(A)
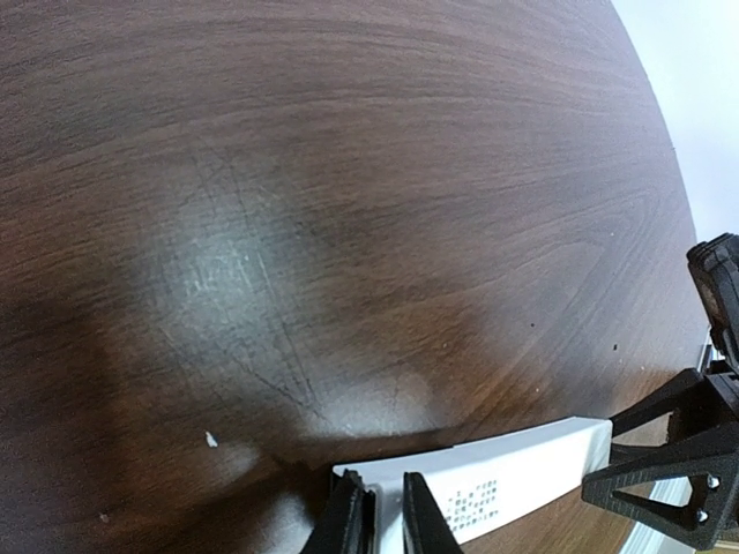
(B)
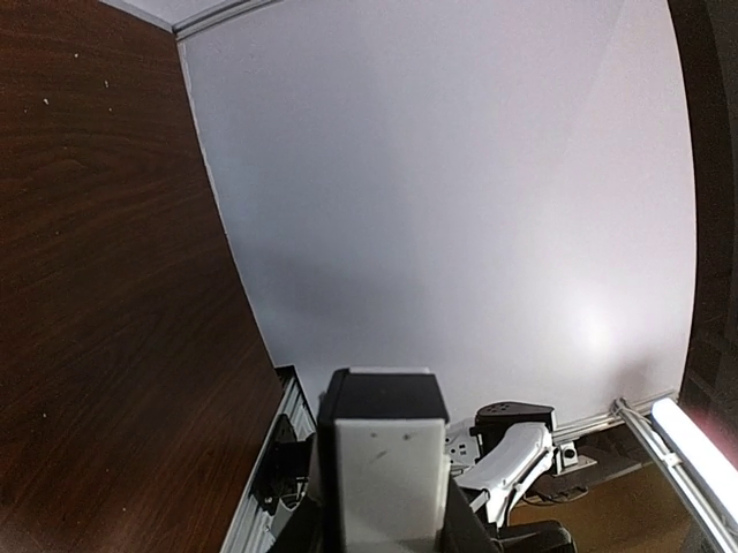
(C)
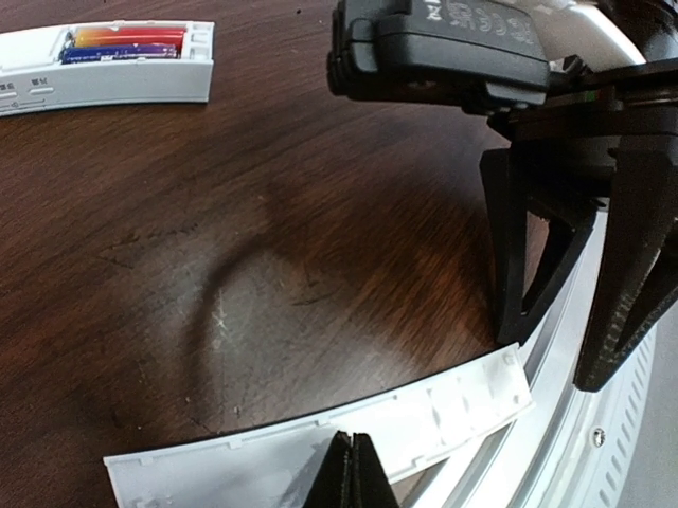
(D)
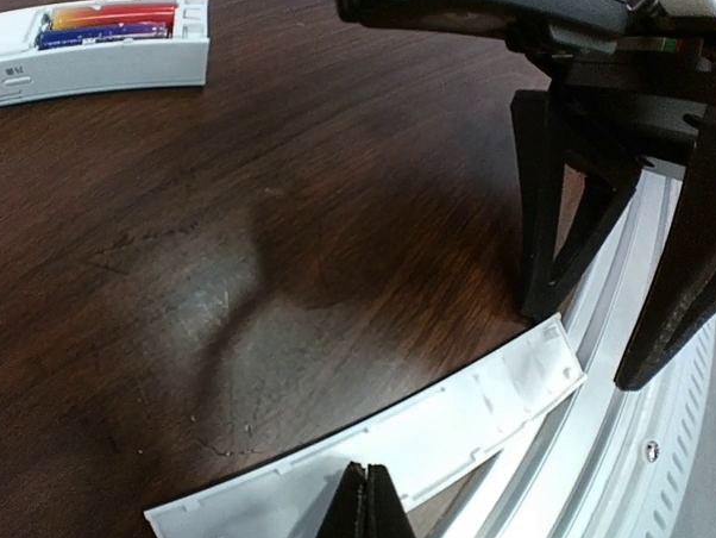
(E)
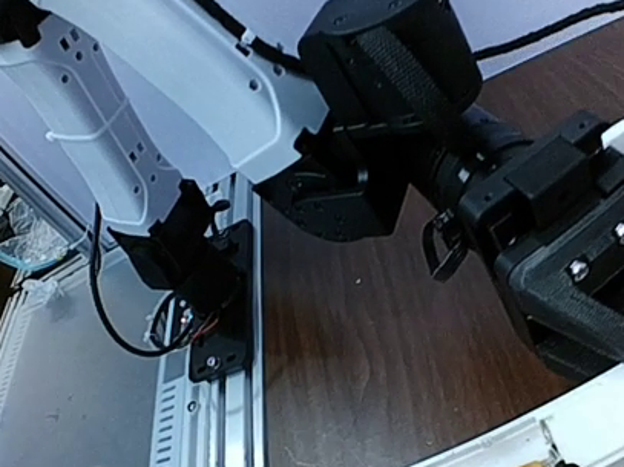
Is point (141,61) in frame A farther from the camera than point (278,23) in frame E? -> No.
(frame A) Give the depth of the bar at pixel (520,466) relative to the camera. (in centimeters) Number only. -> 12.4
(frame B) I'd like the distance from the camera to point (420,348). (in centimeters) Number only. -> 75.4
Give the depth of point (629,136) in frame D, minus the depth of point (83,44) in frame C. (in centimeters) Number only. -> 3.1
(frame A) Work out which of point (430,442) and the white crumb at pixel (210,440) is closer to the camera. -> white crumb at pixel (210,440)
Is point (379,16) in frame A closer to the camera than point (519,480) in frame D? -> No.
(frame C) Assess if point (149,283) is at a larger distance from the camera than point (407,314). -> No.
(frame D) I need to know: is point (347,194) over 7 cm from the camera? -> Yes.
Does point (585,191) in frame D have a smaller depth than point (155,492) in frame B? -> Yes.
